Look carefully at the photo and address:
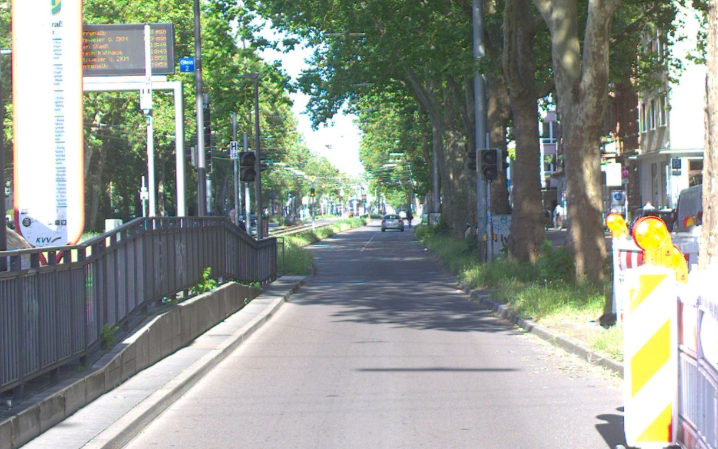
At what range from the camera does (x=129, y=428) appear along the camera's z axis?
13.5 metres

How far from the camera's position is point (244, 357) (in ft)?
69.9

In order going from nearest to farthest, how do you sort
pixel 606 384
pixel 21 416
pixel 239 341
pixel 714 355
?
pixel 714 355 → pixel 21 416 → pixel 606 384 → pixel 239 341

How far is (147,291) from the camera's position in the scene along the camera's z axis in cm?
1901

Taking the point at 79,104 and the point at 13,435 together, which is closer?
the point at 13,435

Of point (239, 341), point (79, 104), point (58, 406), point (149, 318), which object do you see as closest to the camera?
point (58, 406)

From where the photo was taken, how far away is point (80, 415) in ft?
45.6

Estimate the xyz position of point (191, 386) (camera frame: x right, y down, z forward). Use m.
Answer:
(-1.39, 1.34, 16.80)

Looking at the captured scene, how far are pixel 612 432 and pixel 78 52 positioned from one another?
5162 millimetres

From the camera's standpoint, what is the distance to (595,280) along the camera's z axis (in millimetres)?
30314

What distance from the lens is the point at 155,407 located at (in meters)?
15.0

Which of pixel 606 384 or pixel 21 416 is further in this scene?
pixel 606 384

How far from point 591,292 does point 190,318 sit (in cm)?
831

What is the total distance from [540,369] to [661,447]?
24.8 ft

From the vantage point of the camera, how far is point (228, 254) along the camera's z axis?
27.4 metres

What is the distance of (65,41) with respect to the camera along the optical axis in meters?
15.9

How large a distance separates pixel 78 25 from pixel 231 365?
17.4 ft

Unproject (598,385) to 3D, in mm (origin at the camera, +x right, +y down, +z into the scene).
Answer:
(2136, 1422, 17928)

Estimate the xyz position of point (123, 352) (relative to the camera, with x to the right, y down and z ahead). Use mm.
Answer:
(-1977, 1066, 16977)

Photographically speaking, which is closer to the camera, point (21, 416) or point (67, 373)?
point (21, 416)

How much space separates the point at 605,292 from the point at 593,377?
9062 millimetres

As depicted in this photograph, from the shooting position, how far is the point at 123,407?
14821 mm

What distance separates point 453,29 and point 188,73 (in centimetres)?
3726
